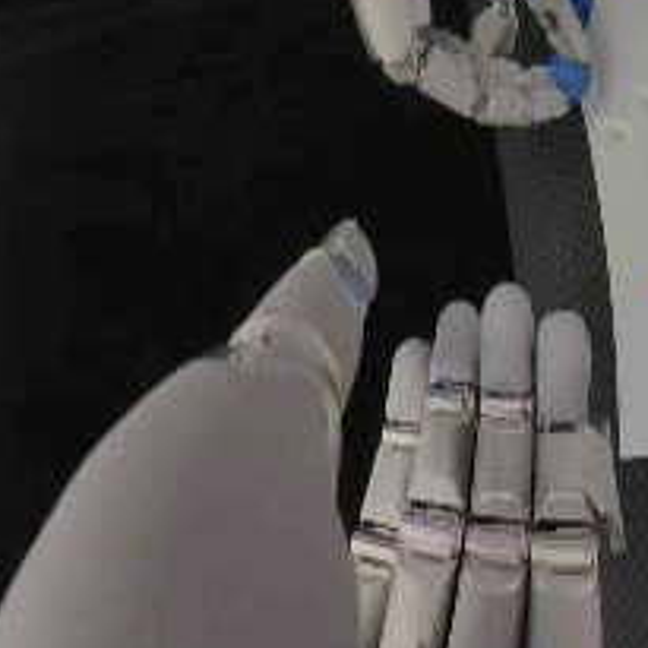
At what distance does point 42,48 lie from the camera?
1207 mm

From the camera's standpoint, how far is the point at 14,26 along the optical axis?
1.314 meters

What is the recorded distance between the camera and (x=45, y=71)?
115.3cm

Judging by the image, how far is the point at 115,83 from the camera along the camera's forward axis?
106.2 centimetres

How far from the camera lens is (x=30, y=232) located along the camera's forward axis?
917 millimetres

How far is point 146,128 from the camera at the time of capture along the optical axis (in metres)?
0.978

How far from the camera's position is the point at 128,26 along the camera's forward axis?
45.44 inches

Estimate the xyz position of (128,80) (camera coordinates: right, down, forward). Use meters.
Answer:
(-0.506, -0.547, 1.058)

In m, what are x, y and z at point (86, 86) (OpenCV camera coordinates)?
(-0.646, -0.569, 1.080)

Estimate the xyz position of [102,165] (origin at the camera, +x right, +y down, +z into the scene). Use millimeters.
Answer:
(-518, -325, 955)

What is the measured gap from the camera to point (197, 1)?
1.146m

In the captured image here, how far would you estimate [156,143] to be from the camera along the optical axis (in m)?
0.953
